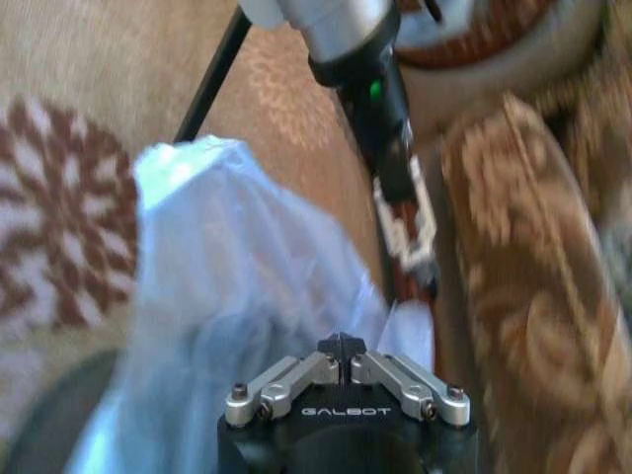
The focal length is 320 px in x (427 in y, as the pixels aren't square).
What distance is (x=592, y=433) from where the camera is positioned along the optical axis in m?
0.476

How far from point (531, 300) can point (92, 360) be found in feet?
2.160

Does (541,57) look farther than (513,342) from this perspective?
Yes

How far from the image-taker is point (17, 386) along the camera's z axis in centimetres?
32.3

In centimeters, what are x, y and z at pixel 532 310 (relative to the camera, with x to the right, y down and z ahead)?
(36.6, 8.5, 54.7)

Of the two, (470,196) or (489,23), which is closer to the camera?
(470,196)

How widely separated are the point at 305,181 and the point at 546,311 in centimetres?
51.0

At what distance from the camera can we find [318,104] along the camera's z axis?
2.888 feet

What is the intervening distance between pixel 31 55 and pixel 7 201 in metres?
0.150

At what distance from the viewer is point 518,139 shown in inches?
24.35

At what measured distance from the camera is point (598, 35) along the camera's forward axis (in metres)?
0.650

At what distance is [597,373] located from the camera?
0.490 meters

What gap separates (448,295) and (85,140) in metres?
0.687

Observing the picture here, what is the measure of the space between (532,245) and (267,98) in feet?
1.899

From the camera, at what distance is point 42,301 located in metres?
0.352

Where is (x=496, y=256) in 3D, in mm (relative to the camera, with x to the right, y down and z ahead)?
(329, 17, 594)

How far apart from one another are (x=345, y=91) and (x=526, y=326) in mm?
495

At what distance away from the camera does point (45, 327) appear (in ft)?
1.145

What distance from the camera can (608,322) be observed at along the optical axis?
51.3cm

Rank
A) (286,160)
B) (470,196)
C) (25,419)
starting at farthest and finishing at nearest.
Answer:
1. (286,160)
2. (470,196)
3. (25,419)

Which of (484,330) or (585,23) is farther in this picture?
(585,23)

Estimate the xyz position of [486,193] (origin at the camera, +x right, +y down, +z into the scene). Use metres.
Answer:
(0.326, -0.075, 0.624)

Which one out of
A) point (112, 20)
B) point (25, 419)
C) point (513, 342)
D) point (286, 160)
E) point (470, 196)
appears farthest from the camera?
point (286, 160)
